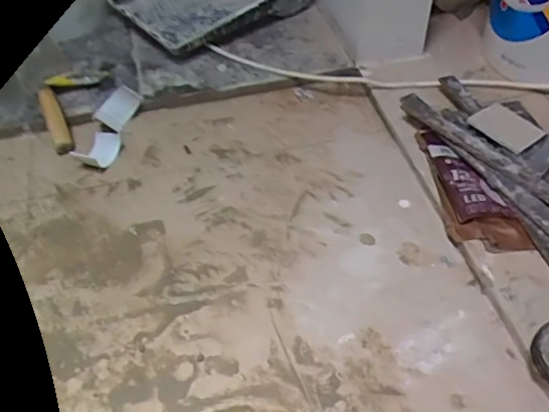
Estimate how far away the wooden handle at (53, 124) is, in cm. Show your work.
Edge pixels: (42, 87), (67, 153)
True size ≈ 11.6 cm
Size in the image = sqrt((67 - 42)^2 + (153 - 87)^2) = 71 px
Focal length ≈ 570 px
Depth = focal length * true size / size in the image = 570 * 11.6 / 71 = 93.1 cm
